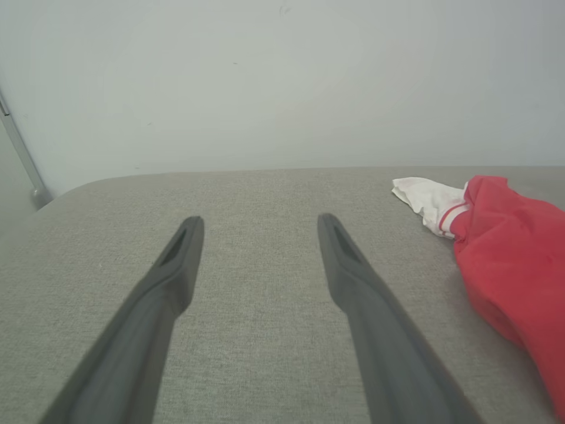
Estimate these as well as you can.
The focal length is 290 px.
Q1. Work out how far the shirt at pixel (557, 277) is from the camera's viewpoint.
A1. About 7.6 inches.

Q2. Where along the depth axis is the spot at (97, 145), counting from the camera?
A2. About 26.6 inches.

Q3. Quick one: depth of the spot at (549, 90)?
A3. About 23.4 inches.

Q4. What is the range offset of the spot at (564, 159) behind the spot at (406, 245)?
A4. About 14.4 inches.

